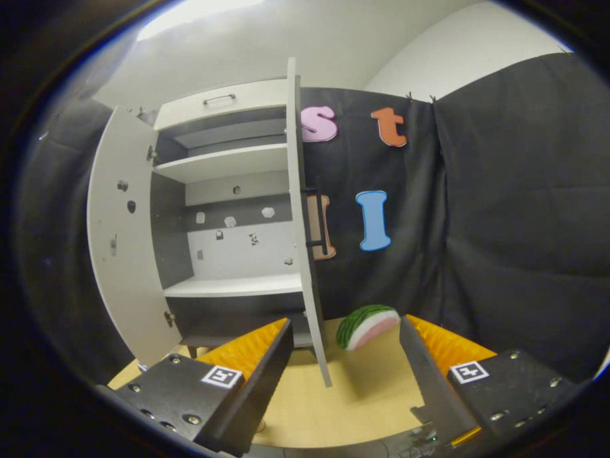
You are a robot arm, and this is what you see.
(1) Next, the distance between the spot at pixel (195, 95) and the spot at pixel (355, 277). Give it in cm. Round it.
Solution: 109 cm
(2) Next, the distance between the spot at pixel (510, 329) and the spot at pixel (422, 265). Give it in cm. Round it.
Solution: 61 cm
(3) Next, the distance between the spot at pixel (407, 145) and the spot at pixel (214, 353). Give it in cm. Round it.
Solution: 118 cm
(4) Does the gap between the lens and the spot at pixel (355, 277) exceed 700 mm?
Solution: yes
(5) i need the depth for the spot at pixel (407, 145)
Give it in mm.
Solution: 954 mm
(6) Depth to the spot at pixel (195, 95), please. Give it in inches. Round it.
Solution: 22 in
